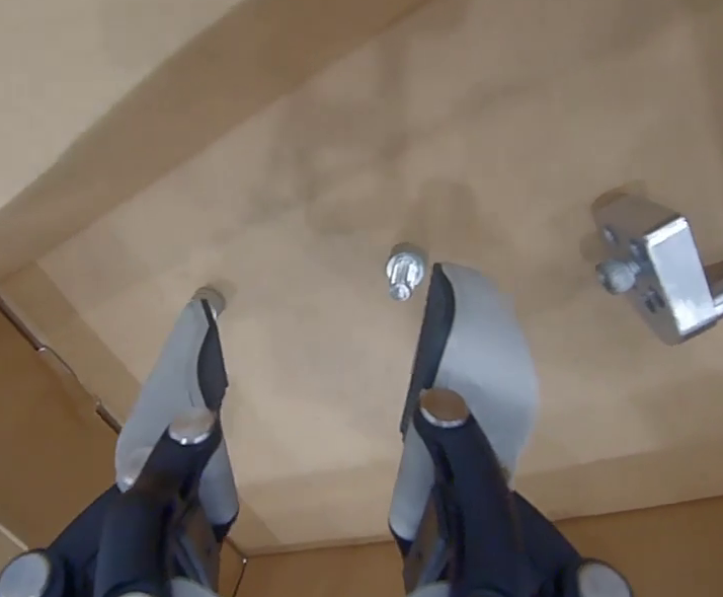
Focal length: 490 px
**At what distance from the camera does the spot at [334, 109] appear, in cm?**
approx. 13.8 cm

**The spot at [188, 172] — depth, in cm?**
approx. 15.4 cm

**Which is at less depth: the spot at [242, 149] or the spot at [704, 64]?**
the spot at [704, 64]

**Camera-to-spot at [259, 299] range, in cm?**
approx. 17.5 cm

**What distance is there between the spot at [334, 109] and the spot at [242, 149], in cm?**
approx. 3.1 cm

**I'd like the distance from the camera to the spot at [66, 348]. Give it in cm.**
approx. 20.6 cm

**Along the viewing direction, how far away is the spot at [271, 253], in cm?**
approx. 16.5 cm

